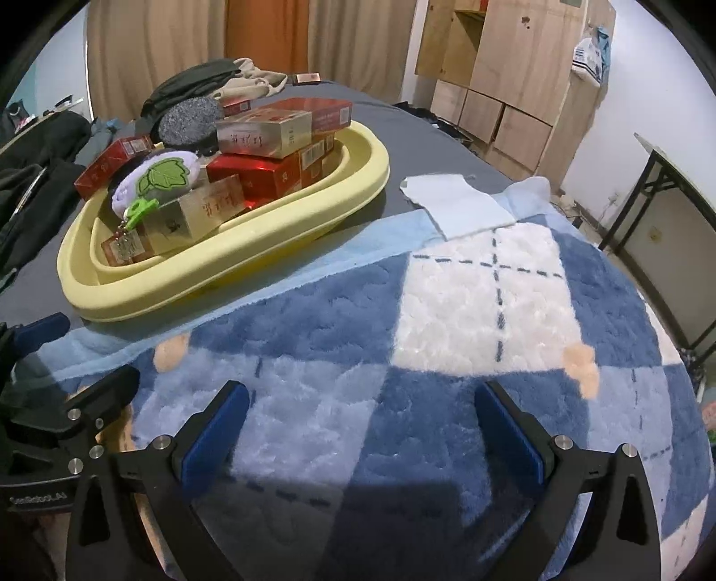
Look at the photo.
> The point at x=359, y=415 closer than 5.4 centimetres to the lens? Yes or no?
no
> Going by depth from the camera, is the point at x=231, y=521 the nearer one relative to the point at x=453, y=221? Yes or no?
yes
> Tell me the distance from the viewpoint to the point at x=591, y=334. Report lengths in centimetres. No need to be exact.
About 13 centimetres from the camera.
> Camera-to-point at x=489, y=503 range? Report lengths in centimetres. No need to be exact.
It's roughly 8 centimetres from the lens.
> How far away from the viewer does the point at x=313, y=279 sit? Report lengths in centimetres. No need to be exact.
I'd say 15 centimetres.
